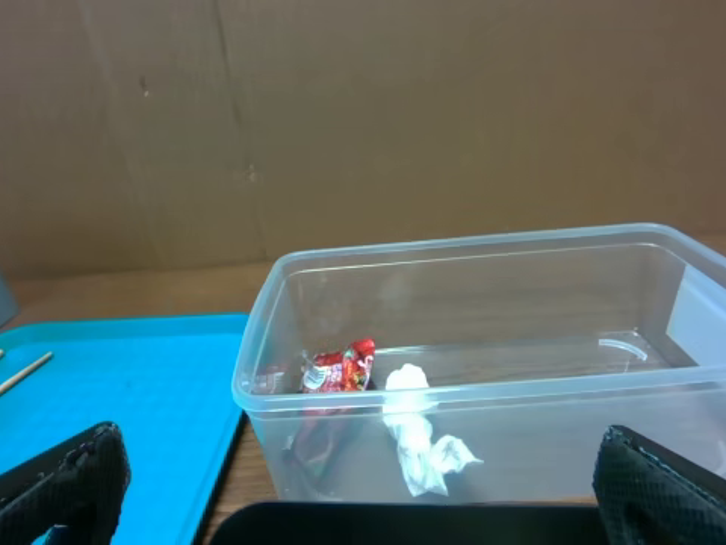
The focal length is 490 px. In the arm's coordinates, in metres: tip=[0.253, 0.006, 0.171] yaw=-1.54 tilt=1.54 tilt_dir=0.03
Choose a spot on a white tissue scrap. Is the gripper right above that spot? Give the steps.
White tissue scrap: pixel (428, 460)
Where the gripper would land: below the picture
Error right in the picture: about 0.025 m
Error up in the picture: about 0.133 m
Picture right, in the arm's axes = (cos(yaw), sin(yaw)) = (cos(-1.54), sin(-1.54)) = (0.031, -1.000)
Picture up, in the arm's axes = (-sin(yaw), cos(yaw)) = (1.000, 0.031)
Move = error right * picture right + error up * picture up = 0.025 * (0.031, -1.000) + 0.133 * (1.000, 0.031) = (0.134, -0.021) m
New position = tip + move = (0.253, 0.006) + (0.134, -0.021) = (0.387, -0.015) m
Distance to move = sqrt(0.134^2 + (-0.021)^2) = 0.136 m
Lined up (within 0.02 m)? 0.136 >= 0.02, so no
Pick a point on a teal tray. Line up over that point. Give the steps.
Teal tray: pixel (136, 373)
Where the gripper would land: below the picture
Error right in the picture: about -0.222 m
Error up in the picture: about 0.287 m
Picture right, in the arm's axes = (cos(yaw), sin(yaw)) = (cos(-1.54), sin(-1.54)) = (0.031, -1.000)
Picture up, in the arm's axes = (-sin(yaw), cos(yaw)) = (1.000, 0.031)
Move = error right * picture right + error up * picture up = -0.222 * (0.031, -1.000) + 0.287 * (1.000, 0.031) = (0.280, 0.231) m
New position = tip + move = (0.253, 0.006) + (0.280, 0.231) = (0.533, 0.237) m
Distance to move = sqrt(0.280^2 + 0.231^2) = 0.363 m
Lined up to begin with (within 0.02 m)? 0.363 >= 0.02, so no
